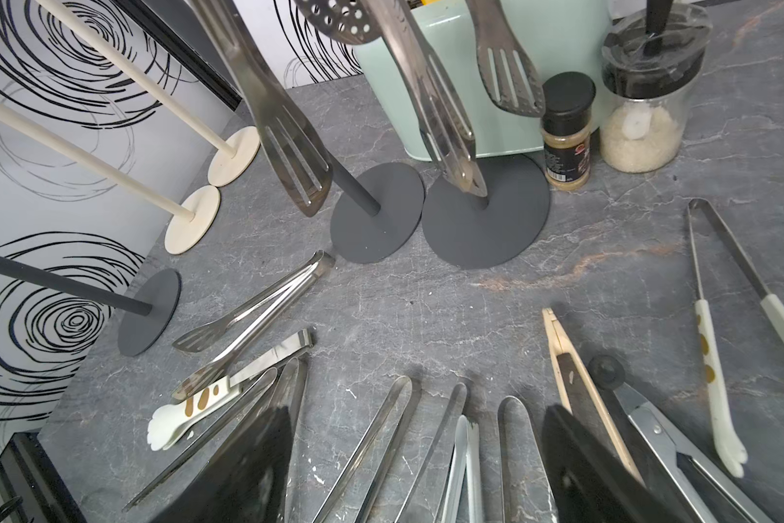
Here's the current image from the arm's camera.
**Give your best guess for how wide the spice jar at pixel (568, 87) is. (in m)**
Best guess: 0.04 m.

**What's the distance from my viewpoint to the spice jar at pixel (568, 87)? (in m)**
I'd estimate 0.25 m.

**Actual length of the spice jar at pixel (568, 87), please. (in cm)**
10 cm, roughly.

